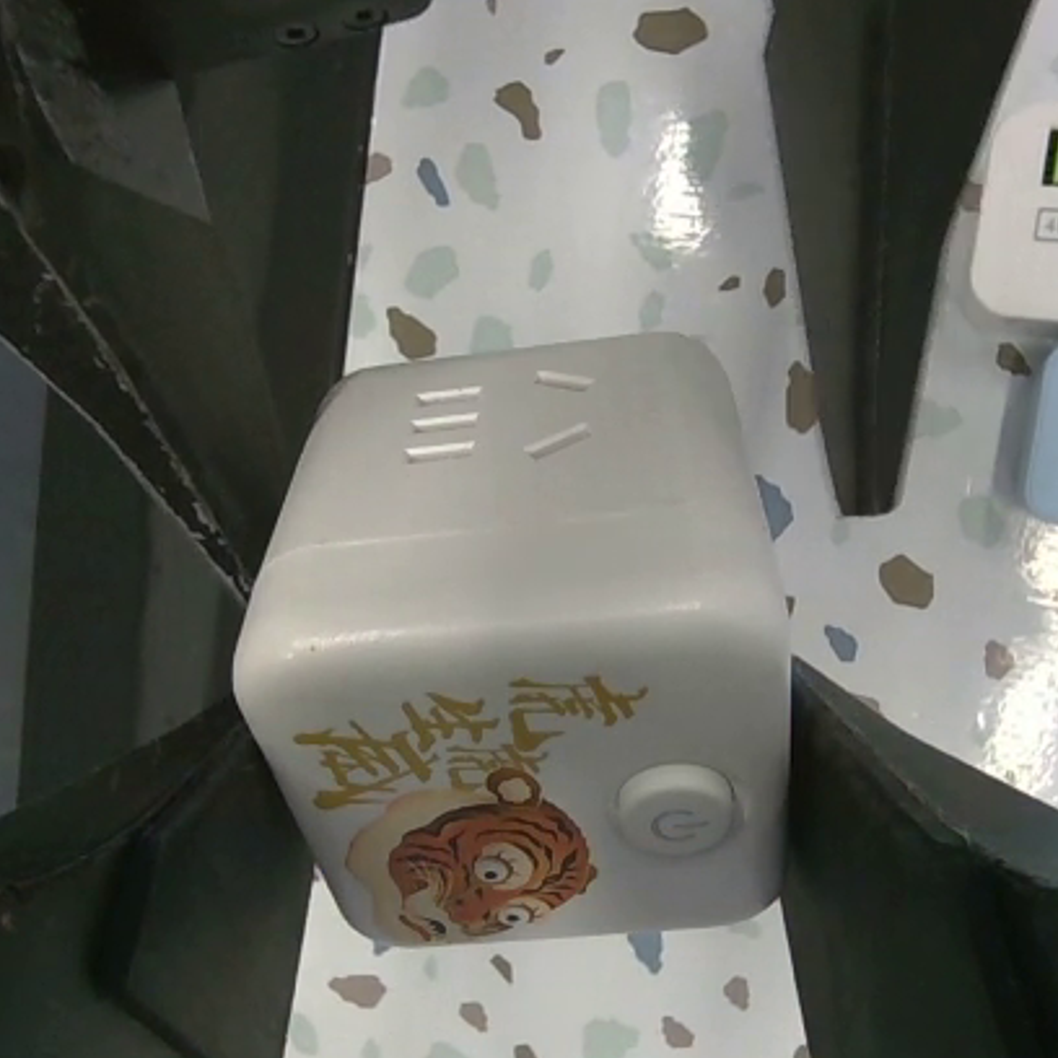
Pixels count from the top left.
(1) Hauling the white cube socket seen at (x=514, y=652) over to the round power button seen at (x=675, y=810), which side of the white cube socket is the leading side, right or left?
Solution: right
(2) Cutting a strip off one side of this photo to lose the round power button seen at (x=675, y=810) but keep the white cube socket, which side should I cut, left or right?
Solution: right
